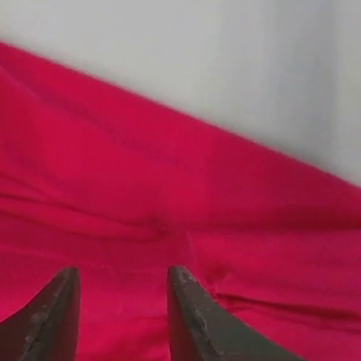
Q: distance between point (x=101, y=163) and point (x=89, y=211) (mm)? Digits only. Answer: 25
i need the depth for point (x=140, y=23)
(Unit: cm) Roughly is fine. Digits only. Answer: 27
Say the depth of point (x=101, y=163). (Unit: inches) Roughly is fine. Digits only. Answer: 10
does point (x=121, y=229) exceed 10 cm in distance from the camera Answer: Yes
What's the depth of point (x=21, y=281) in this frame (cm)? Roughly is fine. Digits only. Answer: 23
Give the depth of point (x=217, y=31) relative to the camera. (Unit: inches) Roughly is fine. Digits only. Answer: 12
